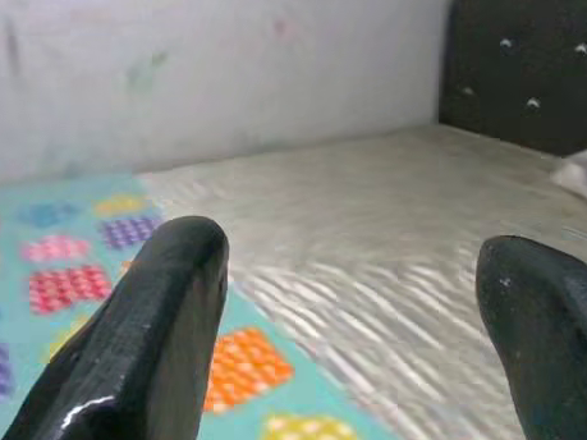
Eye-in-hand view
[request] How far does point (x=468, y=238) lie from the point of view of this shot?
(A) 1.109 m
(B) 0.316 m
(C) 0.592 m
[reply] (A) 1.109 m
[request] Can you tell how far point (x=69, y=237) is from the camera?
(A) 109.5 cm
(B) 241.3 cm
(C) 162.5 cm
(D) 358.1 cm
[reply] (A) 109.5 cm
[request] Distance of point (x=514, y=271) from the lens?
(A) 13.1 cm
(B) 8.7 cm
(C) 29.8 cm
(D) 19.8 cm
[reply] (B) 8.7 cm
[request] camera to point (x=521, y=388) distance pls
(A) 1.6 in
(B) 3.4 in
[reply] (B) 3.4 in
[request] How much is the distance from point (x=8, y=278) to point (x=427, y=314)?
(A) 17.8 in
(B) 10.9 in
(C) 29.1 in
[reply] (C) 29.1 in
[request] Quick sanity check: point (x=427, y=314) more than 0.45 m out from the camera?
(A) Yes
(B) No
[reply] (A) Yes
